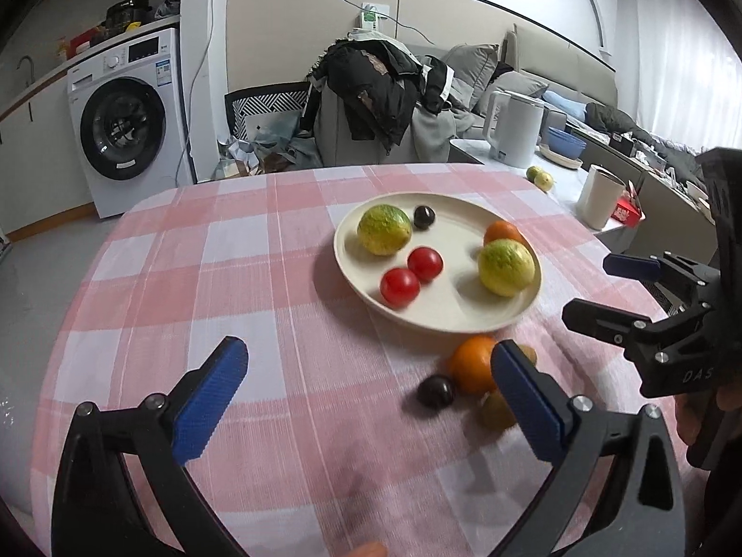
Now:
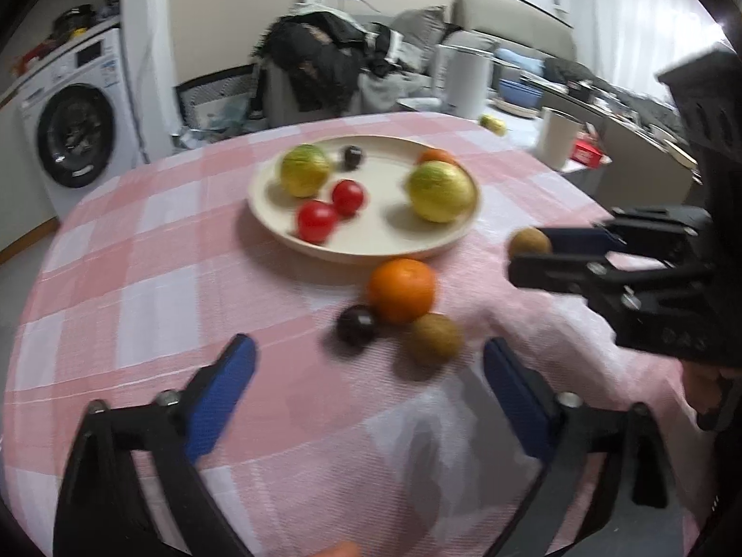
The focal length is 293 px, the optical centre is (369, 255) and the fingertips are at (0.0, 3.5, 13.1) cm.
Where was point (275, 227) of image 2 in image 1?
[358, 287]
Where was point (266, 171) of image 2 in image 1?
[345, 223]
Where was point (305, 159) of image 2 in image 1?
[389, 223]
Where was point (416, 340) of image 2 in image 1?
[487, 409]
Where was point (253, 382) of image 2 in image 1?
[340, 432]
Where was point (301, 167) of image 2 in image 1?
[386, 230]
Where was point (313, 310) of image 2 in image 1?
[395, 372]
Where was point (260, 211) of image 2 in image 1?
[343, 267]
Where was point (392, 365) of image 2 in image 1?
[464, 427]
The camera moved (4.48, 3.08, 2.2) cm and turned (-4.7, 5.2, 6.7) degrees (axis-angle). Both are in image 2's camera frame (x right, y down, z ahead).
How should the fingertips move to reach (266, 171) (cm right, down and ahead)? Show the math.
Match in image 1: (345, 223)
Lens distortion: too large to triangulate
Depth ≈ 26.7 cm
Right of the camera ≈ -10.0 cm
Down from the camera ≈ -8.2 cm
Offset = (right, down, depth) - fingertips = (-10.0, -8.2, 26.7) - (0.0, 3.5, 13.1) = (-10.0, -11.7, 13.6) cm
Between the fingers? no
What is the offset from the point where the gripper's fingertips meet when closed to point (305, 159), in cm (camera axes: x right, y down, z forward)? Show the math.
Match in image 1: (389, 223)
Lens distortion: too large to triangulate
Depth ≈ 23.9 cm
Right of the camera ≈ -5.5 cm
Down from the camera ≈ -8.2 cm
Offset = (right, down, depth) - fingertips = (-5.5, -8.2, 23.9) - (0.0, 3.5, 13.1) = (-5.5, -11.7, 10.8) cm
Between the fingers? no
